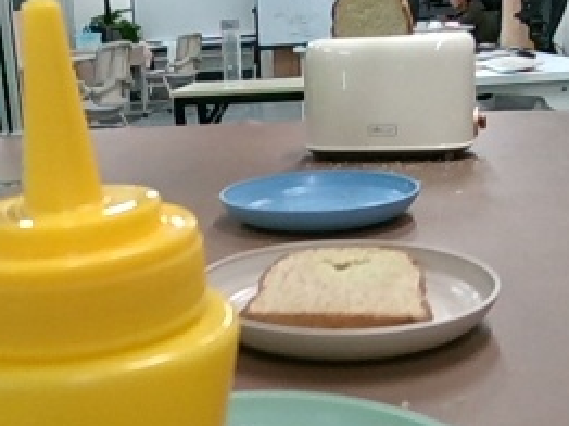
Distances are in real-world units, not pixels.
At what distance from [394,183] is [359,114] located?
321mm

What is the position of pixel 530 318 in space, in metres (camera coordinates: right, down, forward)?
(0.156, 0.068, 0.553)

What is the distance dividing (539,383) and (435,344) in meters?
0.06

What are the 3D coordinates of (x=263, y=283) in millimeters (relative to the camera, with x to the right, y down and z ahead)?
(-15, 49, 578)

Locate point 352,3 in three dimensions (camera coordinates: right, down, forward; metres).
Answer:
(0.100, -0.317, 1.318)

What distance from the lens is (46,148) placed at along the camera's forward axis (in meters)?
0.10

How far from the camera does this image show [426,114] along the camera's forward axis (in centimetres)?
117.6

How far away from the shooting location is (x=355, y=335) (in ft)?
1.53

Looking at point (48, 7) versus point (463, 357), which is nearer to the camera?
point (48, 7)

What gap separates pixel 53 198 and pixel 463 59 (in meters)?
1.12

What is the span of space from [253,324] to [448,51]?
77.1cm

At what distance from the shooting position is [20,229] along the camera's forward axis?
9.4cm

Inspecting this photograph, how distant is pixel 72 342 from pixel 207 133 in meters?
1.44

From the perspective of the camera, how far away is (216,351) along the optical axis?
103mm

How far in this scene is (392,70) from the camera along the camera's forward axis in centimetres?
117.6

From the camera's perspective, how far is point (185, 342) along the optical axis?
0.10 metres

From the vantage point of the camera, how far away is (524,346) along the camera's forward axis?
1.664 ft

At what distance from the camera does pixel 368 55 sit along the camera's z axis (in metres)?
1.18

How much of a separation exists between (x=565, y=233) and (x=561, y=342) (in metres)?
0.26
